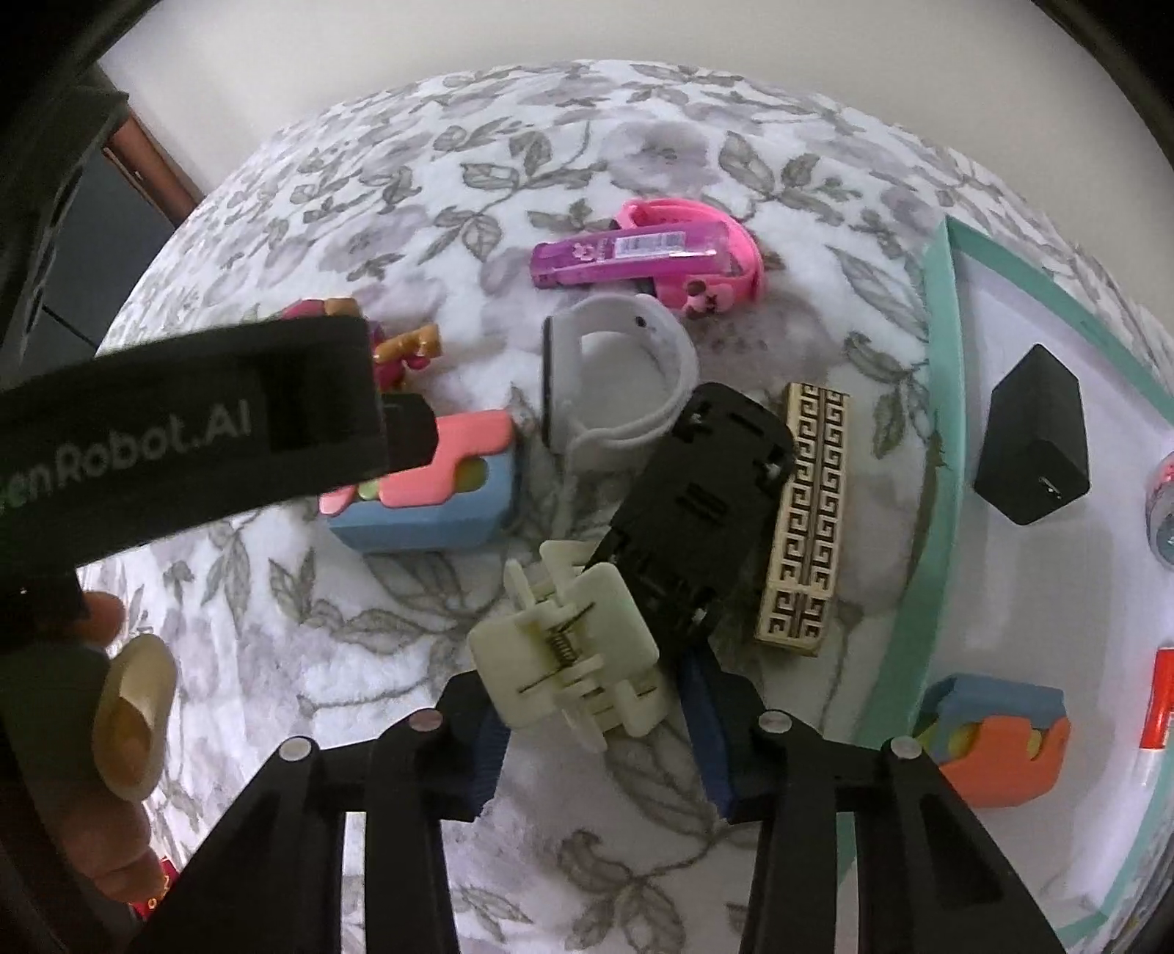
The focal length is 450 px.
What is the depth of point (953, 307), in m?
0.11
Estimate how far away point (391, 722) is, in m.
0.13
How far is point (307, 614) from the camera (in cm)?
14.3
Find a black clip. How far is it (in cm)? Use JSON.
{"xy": [698, 478], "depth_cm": 10.7}
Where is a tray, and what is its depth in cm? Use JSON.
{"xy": [947, 441], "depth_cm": 10.5}
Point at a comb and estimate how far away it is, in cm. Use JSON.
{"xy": [804, 514], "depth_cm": 11.3}
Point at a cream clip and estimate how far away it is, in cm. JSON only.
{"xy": [573, 661], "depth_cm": 8.8}
